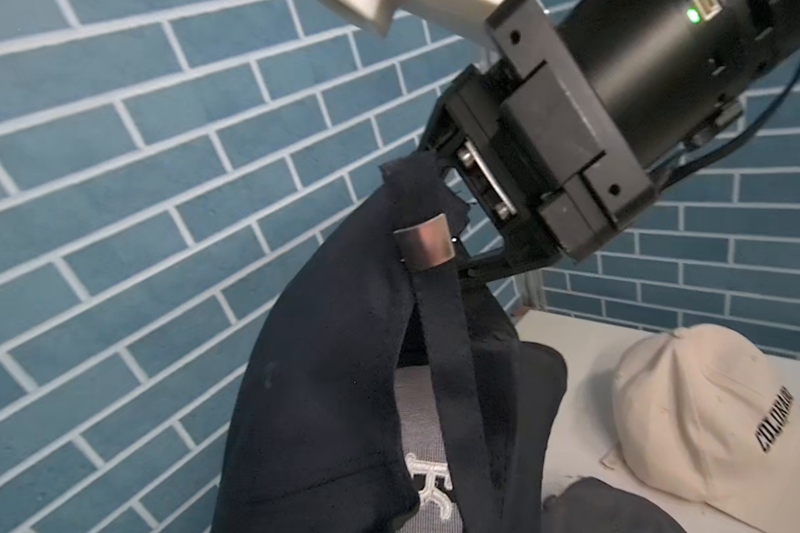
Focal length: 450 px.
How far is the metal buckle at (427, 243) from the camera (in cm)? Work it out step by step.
Real size ≈ 1.7 cm
Edge pixels: (401, 253), (450, 235)
Size in pixels = √((450 - 401)² + (253 - 235)²) = 52 px
Depth = focal length × real size / size in pixels = 450 × 1.7 / 52 = 14.7 cm
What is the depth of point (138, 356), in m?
0.406
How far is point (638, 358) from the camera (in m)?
0.519
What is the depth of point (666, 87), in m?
0.135
